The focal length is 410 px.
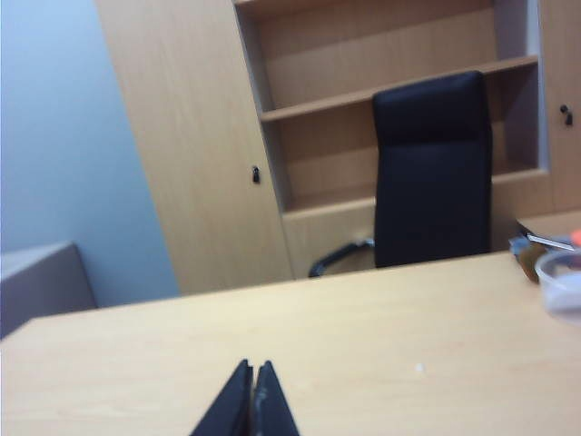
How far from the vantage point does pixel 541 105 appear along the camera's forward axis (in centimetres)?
158.3

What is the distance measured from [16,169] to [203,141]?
1436 millimetres

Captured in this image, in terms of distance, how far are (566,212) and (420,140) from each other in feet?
2.315

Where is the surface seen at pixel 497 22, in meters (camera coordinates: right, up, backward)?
(0.911, 0.876, -1.867)

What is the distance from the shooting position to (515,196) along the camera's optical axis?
5.392 ft

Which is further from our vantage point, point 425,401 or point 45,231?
point 45,231

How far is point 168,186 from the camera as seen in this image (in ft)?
5.776

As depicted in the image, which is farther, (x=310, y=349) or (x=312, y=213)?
(x=312, y=213)

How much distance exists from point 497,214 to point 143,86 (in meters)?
1.503

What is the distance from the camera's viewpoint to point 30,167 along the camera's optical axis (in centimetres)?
240.1

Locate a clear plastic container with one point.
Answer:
[561,283]

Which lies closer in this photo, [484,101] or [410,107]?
[484,101]

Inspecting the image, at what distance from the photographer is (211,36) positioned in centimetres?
157.4

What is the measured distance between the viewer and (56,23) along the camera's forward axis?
7.163 feet

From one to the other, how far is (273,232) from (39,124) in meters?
1.572

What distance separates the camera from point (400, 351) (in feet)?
2.282

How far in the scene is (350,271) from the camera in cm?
174.9

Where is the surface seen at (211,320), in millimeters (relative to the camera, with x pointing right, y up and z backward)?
(-195, -238, -953)
